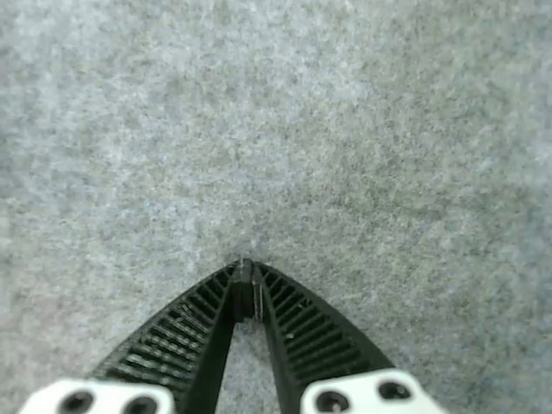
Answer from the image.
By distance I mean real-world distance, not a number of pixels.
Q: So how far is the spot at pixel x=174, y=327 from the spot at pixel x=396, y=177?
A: Roughly 77 mm.
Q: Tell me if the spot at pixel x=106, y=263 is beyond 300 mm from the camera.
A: No.
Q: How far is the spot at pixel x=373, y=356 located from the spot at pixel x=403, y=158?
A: Roughly 64 mm.
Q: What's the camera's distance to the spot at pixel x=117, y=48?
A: Roughly 118 mm.
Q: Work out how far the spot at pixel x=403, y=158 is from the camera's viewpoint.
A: Roughly 121 mm.
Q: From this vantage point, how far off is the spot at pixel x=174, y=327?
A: Roughly 93 mm.
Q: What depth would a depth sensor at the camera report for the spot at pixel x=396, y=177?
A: Roughly 121 mm.
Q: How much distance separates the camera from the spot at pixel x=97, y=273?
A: Roughly 120 mm.
